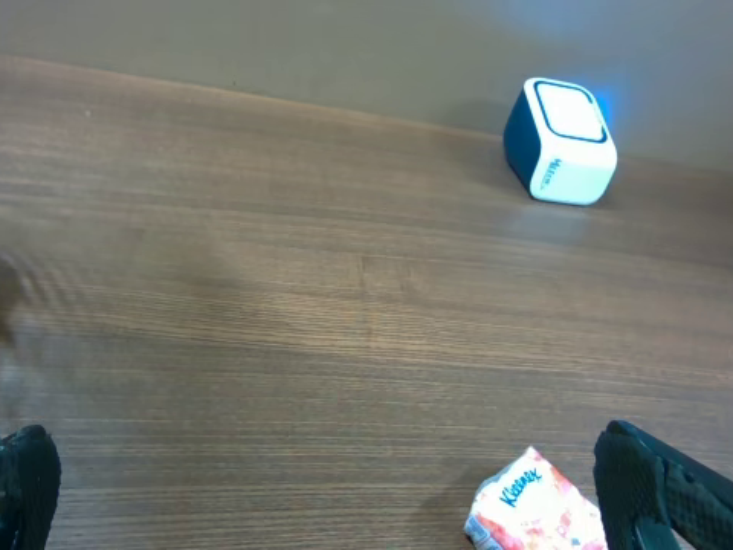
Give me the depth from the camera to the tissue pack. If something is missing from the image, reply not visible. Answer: 23.5 centimetres
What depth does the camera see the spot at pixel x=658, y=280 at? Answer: 46.4 centimetres
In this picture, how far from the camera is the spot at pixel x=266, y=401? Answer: 27.3 centimetres
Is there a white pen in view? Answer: no
